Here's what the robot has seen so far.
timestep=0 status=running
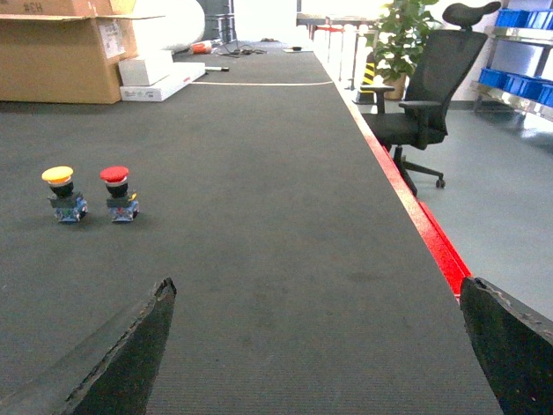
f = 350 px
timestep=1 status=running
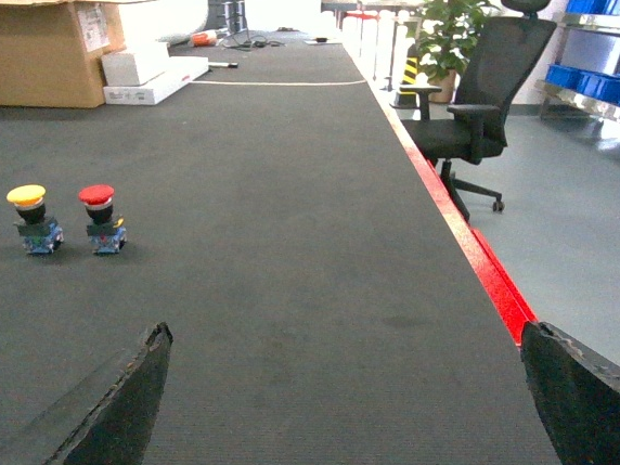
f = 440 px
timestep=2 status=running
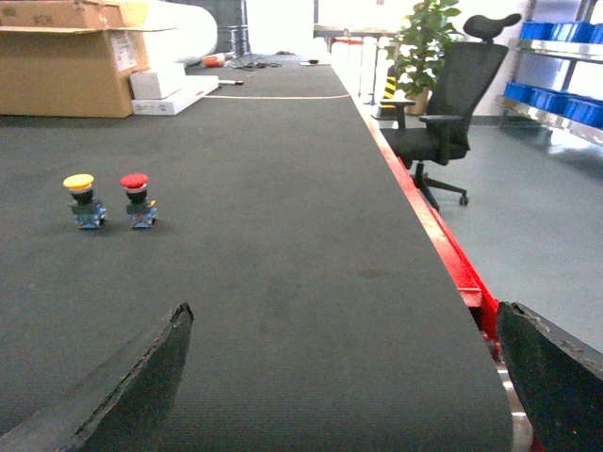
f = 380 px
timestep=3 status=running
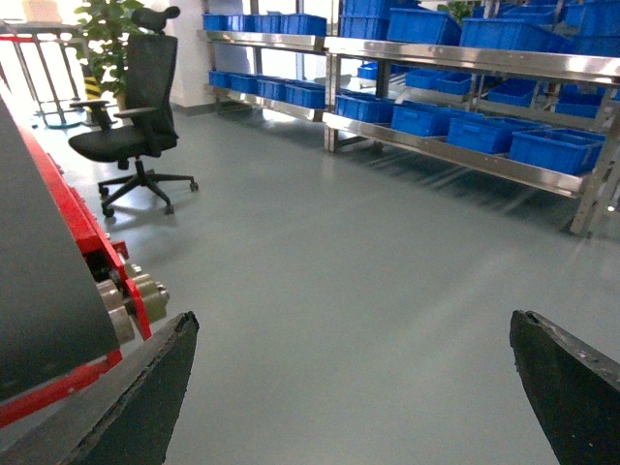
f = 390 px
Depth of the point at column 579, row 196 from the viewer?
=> About 203.4 cm.
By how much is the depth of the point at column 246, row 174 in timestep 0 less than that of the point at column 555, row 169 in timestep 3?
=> 133.5 cm.
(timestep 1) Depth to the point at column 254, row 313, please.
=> About 43.3 cm.
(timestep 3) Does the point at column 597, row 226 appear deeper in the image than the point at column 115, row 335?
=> Yes.
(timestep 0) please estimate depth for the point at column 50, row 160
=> About 74.9 cm.
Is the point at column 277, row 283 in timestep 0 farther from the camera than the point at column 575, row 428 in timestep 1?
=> Yes.
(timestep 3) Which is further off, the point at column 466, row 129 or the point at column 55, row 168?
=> The point at column 466, row 129.
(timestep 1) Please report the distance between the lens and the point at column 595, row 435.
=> About 7.8 cm.
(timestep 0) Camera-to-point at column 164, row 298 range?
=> About 9.2 cm.
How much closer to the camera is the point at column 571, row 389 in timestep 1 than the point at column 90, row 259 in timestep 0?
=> 37.2 cm.
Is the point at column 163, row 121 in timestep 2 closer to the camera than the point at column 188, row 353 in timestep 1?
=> No.
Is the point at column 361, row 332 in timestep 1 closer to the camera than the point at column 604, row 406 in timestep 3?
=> No.
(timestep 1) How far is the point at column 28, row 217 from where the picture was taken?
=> About 49.5 cm.
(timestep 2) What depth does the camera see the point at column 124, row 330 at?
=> About 39.5 cm.
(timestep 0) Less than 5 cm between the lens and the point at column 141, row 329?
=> No.
